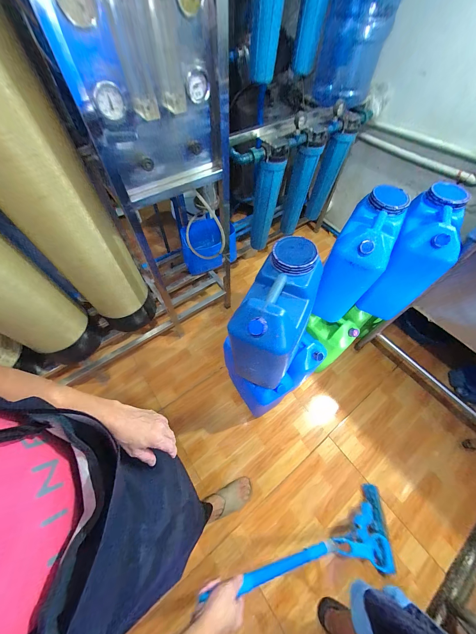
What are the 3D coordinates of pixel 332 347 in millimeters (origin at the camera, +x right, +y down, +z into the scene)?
(430, 140, 1036)

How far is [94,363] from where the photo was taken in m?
1.200

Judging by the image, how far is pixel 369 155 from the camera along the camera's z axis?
1.493 m

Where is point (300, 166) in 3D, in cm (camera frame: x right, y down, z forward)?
(35.1, -84.9, 128.3)

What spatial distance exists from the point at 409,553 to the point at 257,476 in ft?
2.278

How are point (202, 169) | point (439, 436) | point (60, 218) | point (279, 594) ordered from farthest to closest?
point (439, 436) → point (279, 594) → point (202, 169) → point (60, 218)

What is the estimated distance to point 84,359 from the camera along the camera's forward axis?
115.8 cm

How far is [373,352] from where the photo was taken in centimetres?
143.0

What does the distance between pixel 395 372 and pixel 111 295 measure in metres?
1.640

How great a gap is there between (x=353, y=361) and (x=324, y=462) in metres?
0.605

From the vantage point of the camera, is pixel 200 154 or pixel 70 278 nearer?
pixel 200 154

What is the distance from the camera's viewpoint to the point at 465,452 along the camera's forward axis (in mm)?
1174

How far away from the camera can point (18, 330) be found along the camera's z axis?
0.898 metres

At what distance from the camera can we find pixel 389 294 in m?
0.904

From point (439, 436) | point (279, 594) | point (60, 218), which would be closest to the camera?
point (60, 218)

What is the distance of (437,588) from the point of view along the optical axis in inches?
36.34

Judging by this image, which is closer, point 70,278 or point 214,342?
point 70,278

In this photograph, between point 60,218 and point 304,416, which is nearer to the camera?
point 60,218

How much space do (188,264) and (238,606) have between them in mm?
1449

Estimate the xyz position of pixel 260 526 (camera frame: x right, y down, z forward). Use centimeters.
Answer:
(10.1, 92.8, 100.4)

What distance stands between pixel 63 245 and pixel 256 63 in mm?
1325

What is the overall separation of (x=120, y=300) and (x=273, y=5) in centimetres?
138.9

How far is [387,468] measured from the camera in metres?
1.098
